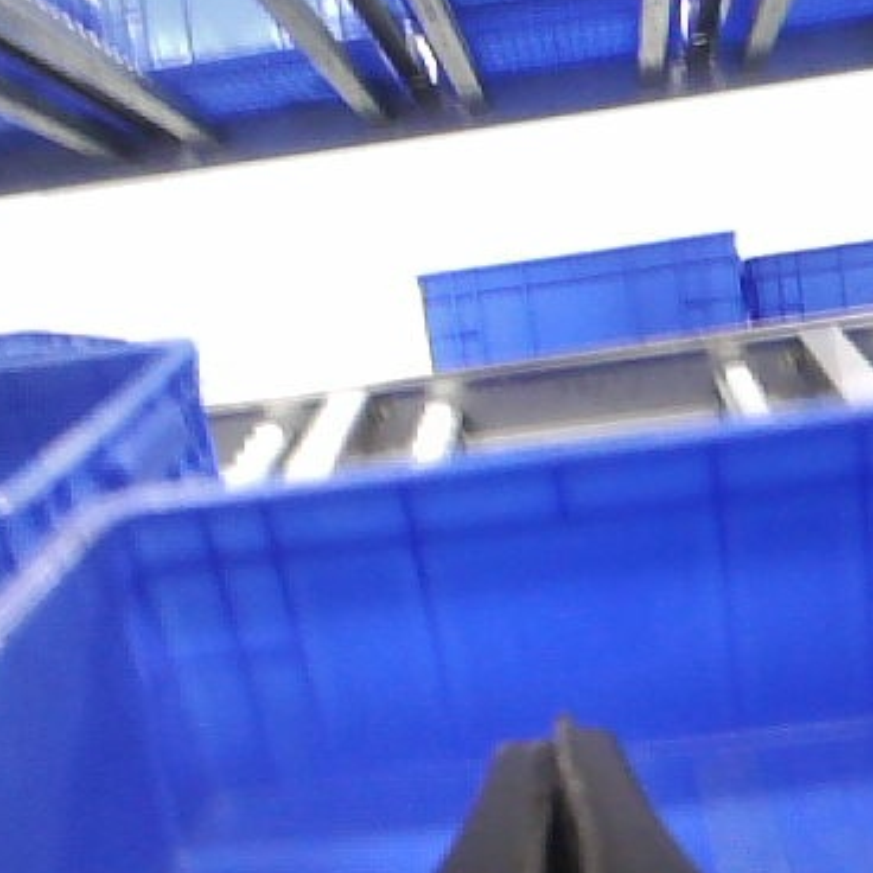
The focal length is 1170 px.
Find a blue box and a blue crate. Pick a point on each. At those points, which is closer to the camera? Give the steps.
Blue box: at (829, 281), depth ≈ 192.4 cm
Blue crate: at (570, 304), depth ≈ 157.8 cm
Comparison: 157.8 < 192.4
Closer: blue crate
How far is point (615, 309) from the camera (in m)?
1.58
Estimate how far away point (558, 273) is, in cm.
157.7
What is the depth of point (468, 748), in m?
0.57
